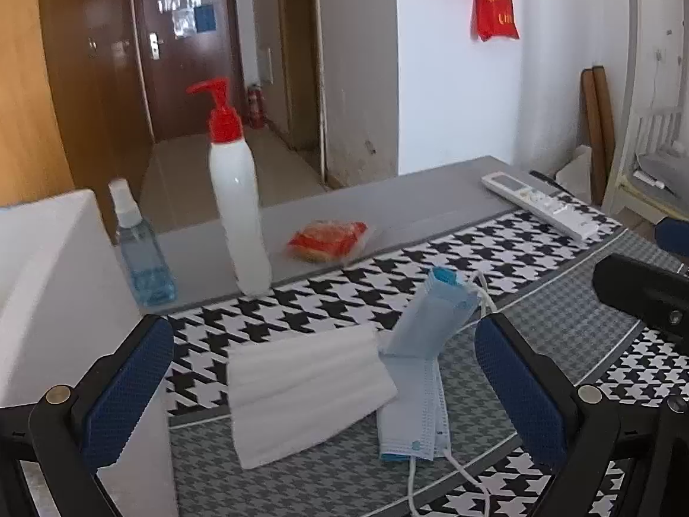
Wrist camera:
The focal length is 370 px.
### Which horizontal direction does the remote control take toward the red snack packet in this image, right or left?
left

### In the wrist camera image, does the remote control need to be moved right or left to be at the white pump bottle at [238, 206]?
left

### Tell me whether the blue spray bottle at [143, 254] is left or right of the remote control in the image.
left

